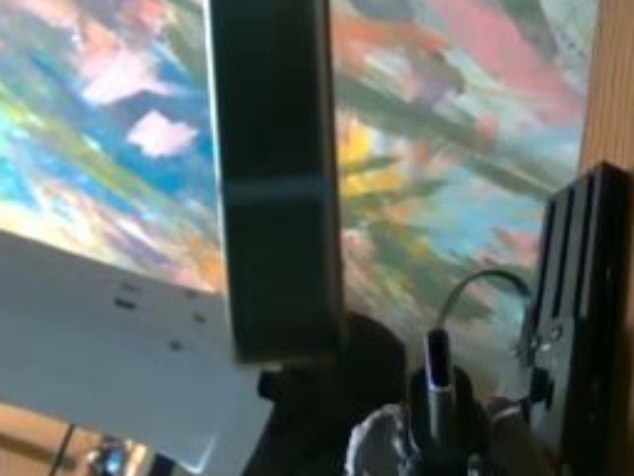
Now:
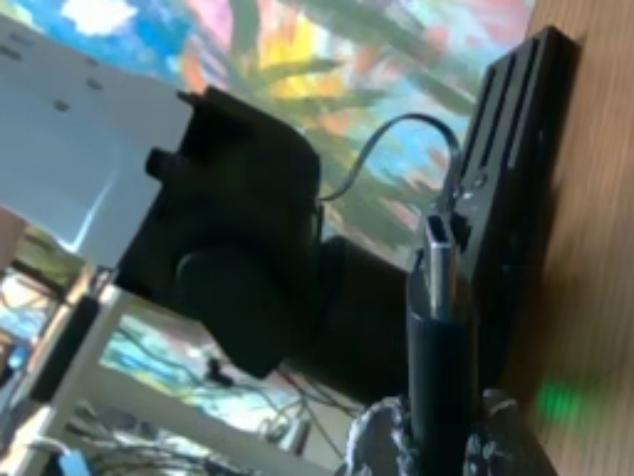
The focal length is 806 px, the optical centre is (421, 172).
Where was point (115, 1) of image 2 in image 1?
[176, 124]
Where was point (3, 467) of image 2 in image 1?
out of view
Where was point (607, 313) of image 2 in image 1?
out of view
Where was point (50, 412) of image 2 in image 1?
out of view
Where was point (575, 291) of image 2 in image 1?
out of view
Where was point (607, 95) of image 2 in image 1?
out of view
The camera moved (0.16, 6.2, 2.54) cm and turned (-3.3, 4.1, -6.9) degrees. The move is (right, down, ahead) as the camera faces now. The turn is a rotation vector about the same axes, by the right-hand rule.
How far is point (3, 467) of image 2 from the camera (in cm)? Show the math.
Same point in image 1: out of view, so can't triangulate
Depth by eye ≈ 133.7 cm
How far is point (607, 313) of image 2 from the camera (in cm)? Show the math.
Same point in image 1: out of view, so can't triangulate
Depth by eye ≈ 32.2 cm
